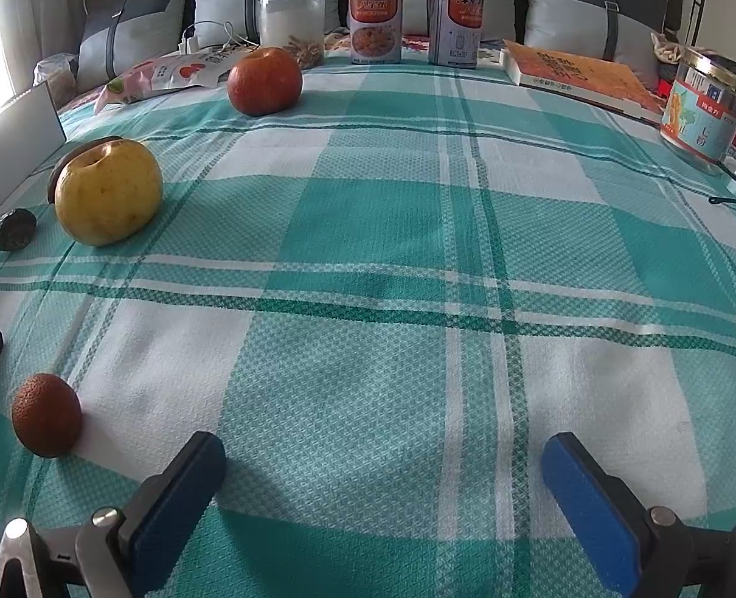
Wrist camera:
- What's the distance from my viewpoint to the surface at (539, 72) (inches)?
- roughly 13.7 inches
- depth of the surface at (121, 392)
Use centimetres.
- roughly 11.9 centimetres
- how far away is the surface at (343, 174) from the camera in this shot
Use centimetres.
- roughly 21.1 centimetres
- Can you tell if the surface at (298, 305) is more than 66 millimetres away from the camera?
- yep
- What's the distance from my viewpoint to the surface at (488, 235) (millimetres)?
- roughly 171 millimetres
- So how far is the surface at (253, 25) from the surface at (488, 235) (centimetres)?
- roughly 126.4 centimetres
